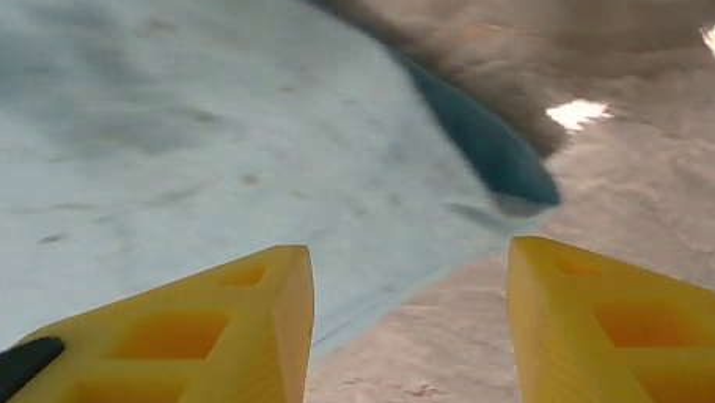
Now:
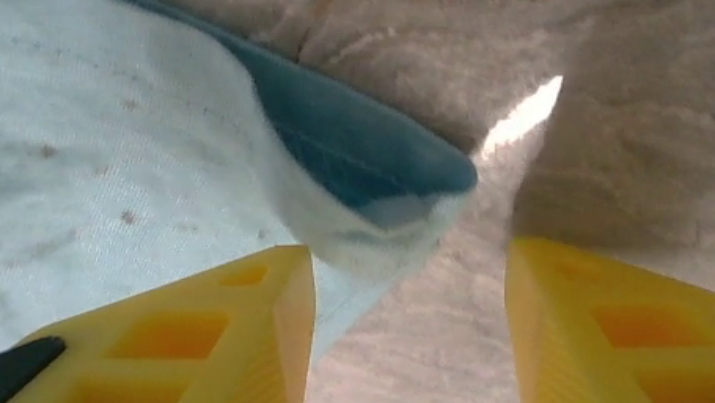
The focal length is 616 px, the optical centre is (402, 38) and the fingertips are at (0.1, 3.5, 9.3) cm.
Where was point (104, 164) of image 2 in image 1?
[248, 133]
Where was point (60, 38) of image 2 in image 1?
[252, 29]
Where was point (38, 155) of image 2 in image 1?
[197, 118]
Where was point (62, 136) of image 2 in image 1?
[222, 106]
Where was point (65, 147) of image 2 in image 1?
[221, 115]
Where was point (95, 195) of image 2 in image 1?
[230, 158]
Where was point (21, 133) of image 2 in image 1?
[193, 99]
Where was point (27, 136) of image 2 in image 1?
[197, 102]
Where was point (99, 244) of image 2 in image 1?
[218, 199]
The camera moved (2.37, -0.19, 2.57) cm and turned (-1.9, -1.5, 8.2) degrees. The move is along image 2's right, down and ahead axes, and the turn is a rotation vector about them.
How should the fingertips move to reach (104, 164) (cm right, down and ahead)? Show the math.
Match in image 1: (248, 133)
Lens distortion: small
With the camera's turn undone = (248, 133) rotated by (1.9, 1.5, -8.2) degrees = (279, 131)
Parallax in x = 279 − 104 = 175 px
Pixels from centre = 279 − 402 = -123 px
Depth = (focal length × move right − pixels from centre × move ahead) ÷ parallax = (616 × 2.37 − (-123) × 2.57) ÷ 175 = (1459.92 − (-316.11)) ÷ 175 = 1776.03 ÷ 175 = 10.1 cm
Right of the camera = (x − centre x) × depth ÷ focal length = (104 − 402) × 10.1 ÷ 616 = -4.9 cm
Down from the camera = (y − centre y) × depth ÷ focal length = (164 − 38) × 10.1 ÷ 616 = 2.1 cm
Offset = (right, down, depth) − fingertips = (-4.9, 2.1, 10.1) − (0.1, 3.5, 9.3) = (-5.0, -1.4, 0.8) cm
Between the fingers? no
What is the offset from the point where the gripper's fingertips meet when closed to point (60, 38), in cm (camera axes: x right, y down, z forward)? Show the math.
Match in image 1: (252, 29)
Lens distortion: small
With the camera's turn undone = (252, 29) rotated by (1.9, 1.5, -8.2) degrees = (268, 29)
Parallax in x = 268 − 60 = 208 px
Pixels from centre = 268 − 402 = -134 px
Depth = (focal length × move right − pixels from centre × move ahead) ÷ parallax = (616 × 2.37 − (-134) × 2.57) ÷ 208 = (1459.92 − (-344.38)) ÷ 208 = 1804.3 ÷ 208 = 8.7 cm
Right of the camera = (x − centre x) × depth ÷ focal length = (60 − 402) × 8.7 ÷ 616 = -4.8 cm
Down from the camera = (y − centre y) × depth ÷ focal length = (38 − 38) × 8.7 ÷ 616 = 0.0 cm
Offset = (right, down, depth) − fingertips = (-4.8, 0.0, 8.7) − (0.1, 3.5, 9.3) = (-4.9, -3.5, -0.6) cm
Between the fingers? no
